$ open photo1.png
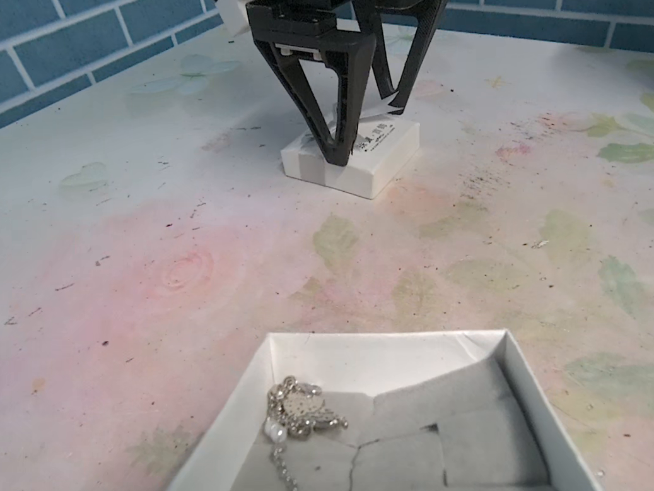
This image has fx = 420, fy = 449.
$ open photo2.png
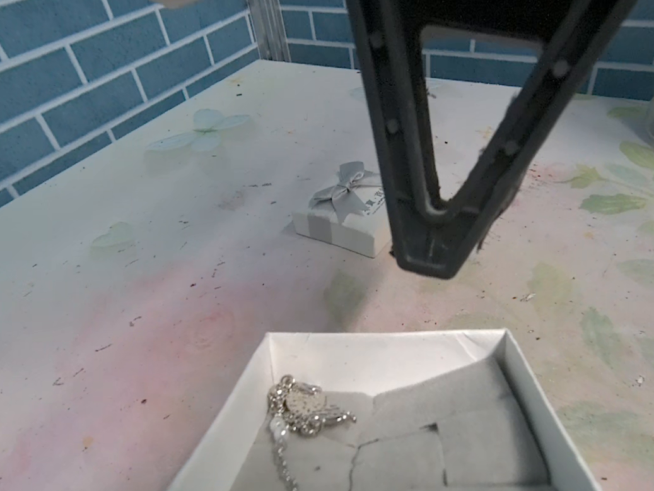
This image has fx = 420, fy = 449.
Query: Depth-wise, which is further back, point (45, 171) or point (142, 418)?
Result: point (45, 171)
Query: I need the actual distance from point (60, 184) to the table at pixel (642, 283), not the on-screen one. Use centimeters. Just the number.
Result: 51.3
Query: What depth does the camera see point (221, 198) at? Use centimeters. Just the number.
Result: 40.4
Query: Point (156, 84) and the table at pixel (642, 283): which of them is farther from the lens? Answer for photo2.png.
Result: point (156, 84)
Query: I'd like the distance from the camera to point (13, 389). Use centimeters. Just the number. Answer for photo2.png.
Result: 27.2
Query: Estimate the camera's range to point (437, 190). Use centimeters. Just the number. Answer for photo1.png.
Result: 28.6
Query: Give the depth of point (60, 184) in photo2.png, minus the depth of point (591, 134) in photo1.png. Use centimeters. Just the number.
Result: 15.3
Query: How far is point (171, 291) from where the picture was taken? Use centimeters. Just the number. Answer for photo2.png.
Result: 31.5
